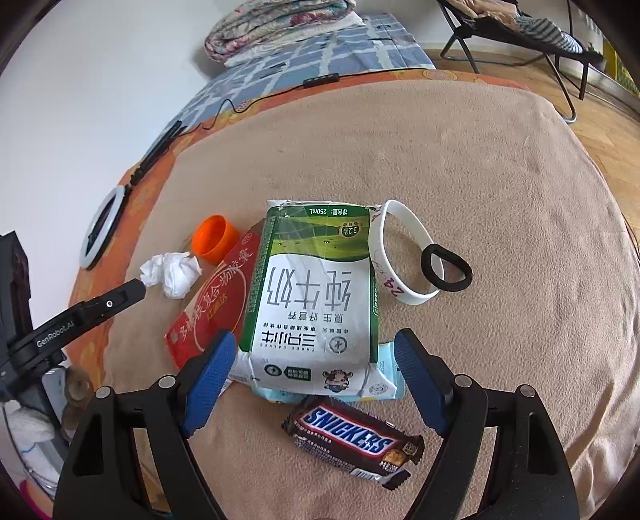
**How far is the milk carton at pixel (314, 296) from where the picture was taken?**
Looking through the camera, the milk carton at pixel (314, 296) is about 134 millimetres away.

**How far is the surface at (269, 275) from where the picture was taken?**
Looking through the camera, the surface at (269, 275) is about 141 millimetres away.

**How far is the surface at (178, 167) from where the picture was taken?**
Looking through the camera, the surface at (178, 167) is about 368 millimetres away.

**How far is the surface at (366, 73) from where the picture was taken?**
Looking through the camera, the surface at (366, 73) is about 326 millimetres away.

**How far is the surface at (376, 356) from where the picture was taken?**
Looking through the camera, the surface at (376, 356) is about 114 millimetres away.

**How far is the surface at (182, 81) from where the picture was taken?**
Looking through the camera, the surface at (182, 81) is about 780 millimetres away.

